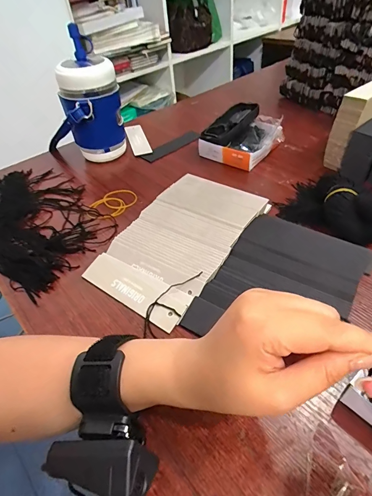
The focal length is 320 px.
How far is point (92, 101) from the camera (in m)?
0.453
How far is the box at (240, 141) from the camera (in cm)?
51.5
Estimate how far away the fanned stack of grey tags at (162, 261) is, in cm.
37.0
